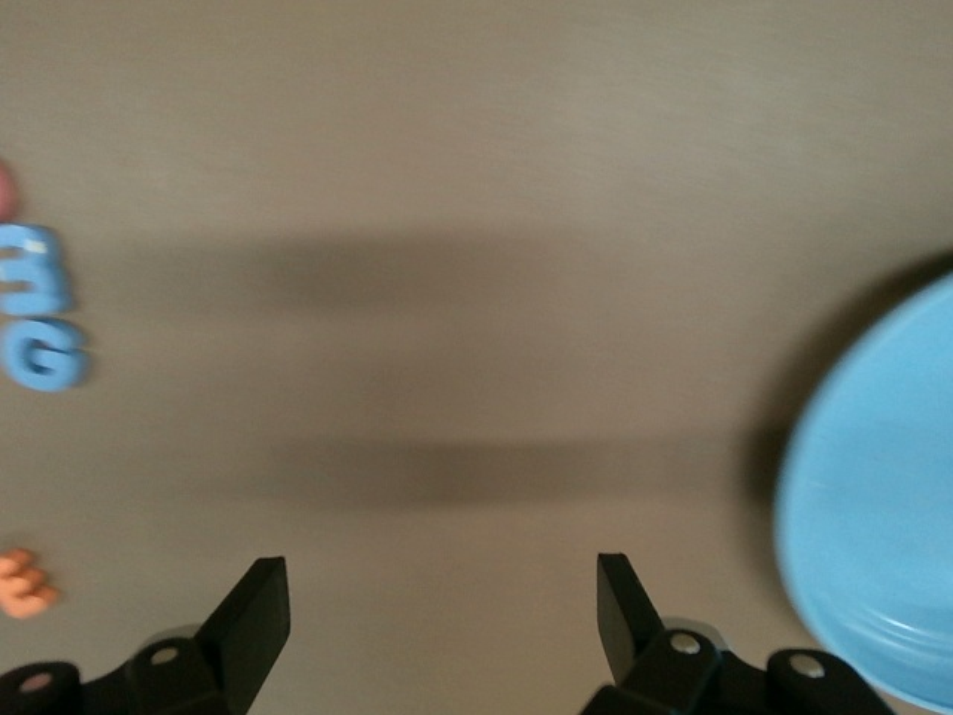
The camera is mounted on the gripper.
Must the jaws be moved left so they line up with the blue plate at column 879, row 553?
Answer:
no
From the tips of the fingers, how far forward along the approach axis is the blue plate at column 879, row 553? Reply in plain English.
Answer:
The gripper's remaining advance to be level with the blue plate at column 879, row 553 is 73 mm.
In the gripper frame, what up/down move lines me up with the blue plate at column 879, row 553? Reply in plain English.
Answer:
For the arm to point straight at the blue plate at column 879, row 553, its up/down shift in gripper coordinates is 31 mm down.
